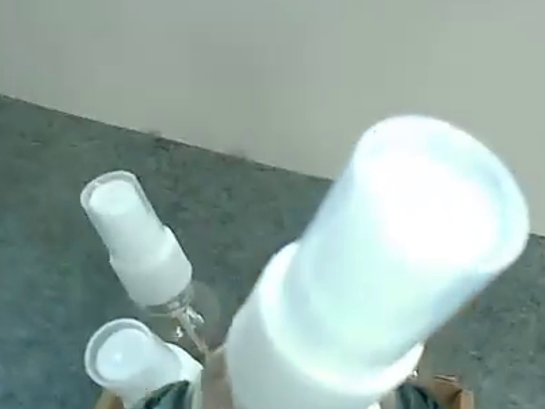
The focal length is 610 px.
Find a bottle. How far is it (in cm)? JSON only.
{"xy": [178, 306], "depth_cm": 20.8}
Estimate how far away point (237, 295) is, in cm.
34.2
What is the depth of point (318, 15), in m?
0.331
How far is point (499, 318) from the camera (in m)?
0.343
